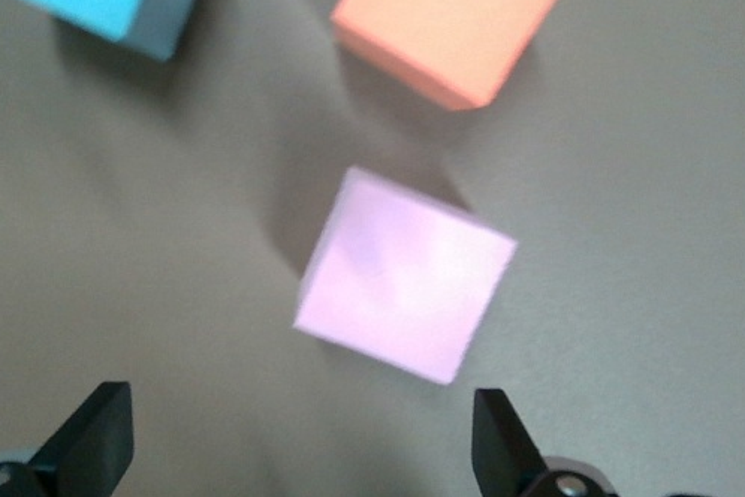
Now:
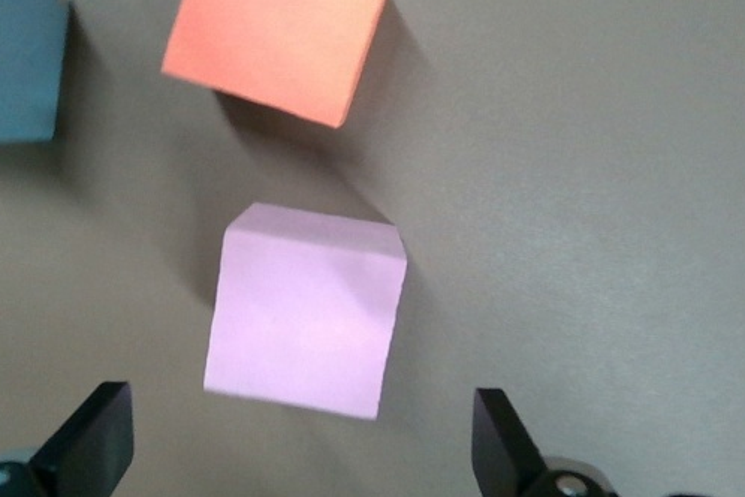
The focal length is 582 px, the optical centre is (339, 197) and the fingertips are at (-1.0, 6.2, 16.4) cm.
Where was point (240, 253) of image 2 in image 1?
[360, 203]
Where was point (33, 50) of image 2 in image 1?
out of view
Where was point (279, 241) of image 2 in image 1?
[399, 201]
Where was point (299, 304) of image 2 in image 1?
[405, 263]
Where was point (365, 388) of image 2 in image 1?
[447, 355]
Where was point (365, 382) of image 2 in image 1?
[449, 349]
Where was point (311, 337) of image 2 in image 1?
[410, 297]
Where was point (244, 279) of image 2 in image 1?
[359, 228]
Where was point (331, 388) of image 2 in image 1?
[417, 349]
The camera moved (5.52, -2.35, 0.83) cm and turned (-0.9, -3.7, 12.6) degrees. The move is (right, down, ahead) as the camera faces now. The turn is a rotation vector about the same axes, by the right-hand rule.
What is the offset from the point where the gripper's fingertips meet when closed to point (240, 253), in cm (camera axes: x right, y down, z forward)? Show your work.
Match in image 1: (360, 203)
Lens distortion: small
Corrected for the turn = (360, 203) rotated by (0.9, 3.7, -12.6) degrees = (397, 185)
Shift in x = 397 - 240 = 157 px
Pixels from centre = 397 - 339 = 58 px
Depth = (focal length × move right - pixels from centre × move ahead) / shift = (582 × 5.52 - 58 × 0.83) / 157 = (3212.64 - 48.14) / 157 = 3164.5 / 157 = 20.2 cm
Right of the camera = (x - centre x) × depth / focal length = (240 - 339) × 20.2 / 582 = -3.4 cm
Down from the camera = (y - centre y) × depth / focal length = (253 - 197) × 20.2 / 582 = 1.9 cm
Offset = (right, down, depth) - fingertips = (-3.4, 1.9, 20.2) - (-1.0, 6.2, 16.4) = (-2.4, -4.3, 3.8) cm
Would the fingertips close on that exact spot? no
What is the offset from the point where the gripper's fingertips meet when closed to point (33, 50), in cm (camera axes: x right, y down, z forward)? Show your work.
Match in image 1: out of view, so can't triangulate
Estimated depth ≈ 22.7 cm
Right of the camera ≈ -12.1 cm
Down from the camera ≈ -5.8 cm
Offset = (right, down, depth) - fingertips = (-12.1, -5.8, 22.7) - (-1.0, 6.2, 16.4) = (-11.1, -12.0, 6.3) cm
Would the fingertips close on that exact spot? no
